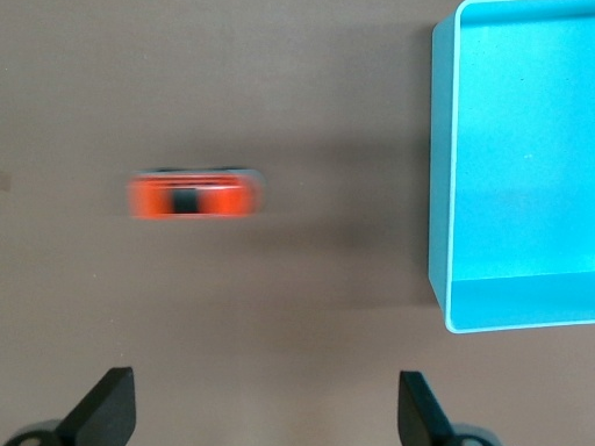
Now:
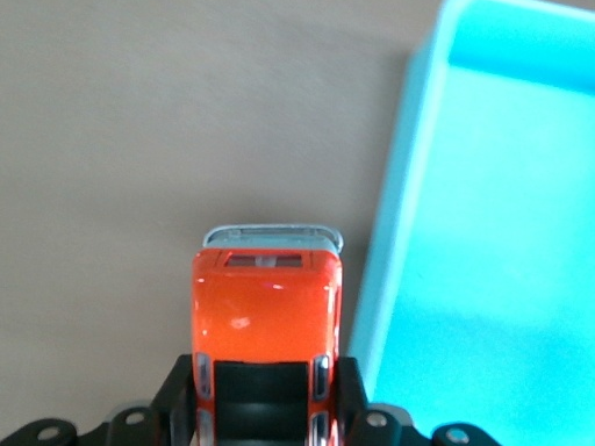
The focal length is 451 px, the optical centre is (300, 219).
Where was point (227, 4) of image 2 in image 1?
[312, 31]
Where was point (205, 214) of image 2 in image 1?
[330, 171]
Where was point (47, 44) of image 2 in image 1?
[204, 91]
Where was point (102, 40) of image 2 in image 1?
[238, 78]
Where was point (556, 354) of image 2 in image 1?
[581, 201]
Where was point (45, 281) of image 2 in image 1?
[240, 240]
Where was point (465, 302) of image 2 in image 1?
[512, 183]
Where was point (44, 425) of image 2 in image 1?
on the gripper
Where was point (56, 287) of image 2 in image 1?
[247, 242]
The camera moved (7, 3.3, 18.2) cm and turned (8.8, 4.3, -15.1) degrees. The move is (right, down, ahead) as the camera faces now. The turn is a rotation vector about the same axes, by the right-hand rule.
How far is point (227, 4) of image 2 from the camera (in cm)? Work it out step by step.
Match in image 1: (312, 31)
Lens distortion: small
Corrected for the turn = (312, 31) rotated by (-8.8, -4.3, 15.1) degrees = (316, 112)
Parallax in y = 112 − 4 = 108 px
Pixels from centre = 112 − 219 = -107 px
Depth = (focal length × move down − pixels from centre × move ahead) ÷ parallax = (451 × 3.3 − (-107) × 18.2) ÷ 108 = (1488.3 − (-1947.4)) ÷ 108 = 3435.7 ÷ 108 = 31.8 cm
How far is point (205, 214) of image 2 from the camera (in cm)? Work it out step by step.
Match in image 1: (330, 171)
Lens distortion: small
Corrected for the turn = (330, 171) rotated by (-8.8, -4.3, 15.1) degrees = (299, 245)
Parallax in x = 299 − 205 = 94 px
Pixels from centre = 299 − 300 = -1 px
Depth = (focal length × move right − pixels from centre × move ahead) ÷ parallax = (451 × 7 − (-1) × 18.2) ÷ 94 = (3157 − (-18.2)) ÷ 94 = 3175.2 ÷ 94 = 33.8 cm
